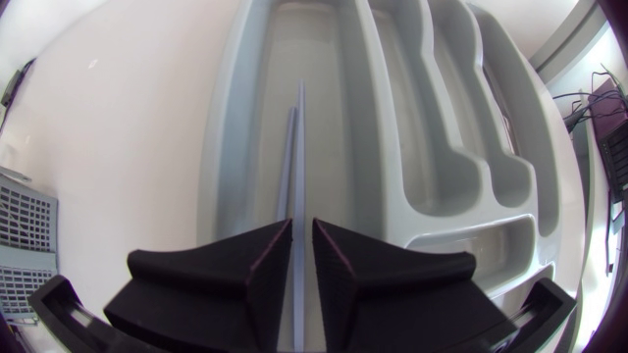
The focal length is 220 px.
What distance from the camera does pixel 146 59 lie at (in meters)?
0.180

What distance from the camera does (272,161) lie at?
14.6 cm

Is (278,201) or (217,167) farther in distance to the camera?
(278,201)

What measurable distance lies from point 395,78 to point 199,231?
0.594 ft

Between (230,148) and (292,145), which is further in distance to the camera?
(292,145)

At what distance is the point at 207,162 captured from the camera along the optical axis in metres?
0.096

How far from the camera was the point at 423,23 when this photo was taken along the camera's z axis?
0.476 ft

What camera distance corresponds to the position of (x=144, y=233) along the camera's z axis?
0.420ft

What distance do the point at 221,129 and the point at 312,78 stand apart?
96 millimetres

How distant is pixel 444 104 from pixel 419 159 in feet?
0.155

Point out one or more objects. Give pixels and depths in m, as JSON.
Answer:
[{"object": "organizer", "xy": [228, 127], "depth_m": 0.104}, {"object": "slim blue utensil", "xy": [298, 147], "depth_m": 0.149}]

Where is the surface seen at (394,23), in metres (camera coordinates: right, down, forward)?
(0.094, -0.149, 0.186)

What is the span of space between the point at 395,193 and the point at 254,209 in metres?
0.085

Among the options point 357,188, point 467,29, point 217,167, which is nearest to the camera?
point 217,167

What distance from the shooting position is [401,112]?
0.522ft

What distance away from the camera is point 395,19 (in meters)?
0.184

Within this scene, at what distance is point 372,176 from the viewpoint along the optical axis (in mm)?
111

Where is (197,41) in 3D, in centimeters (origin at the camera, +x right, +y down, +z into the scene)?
(-11.0, -12.7, 18.5)
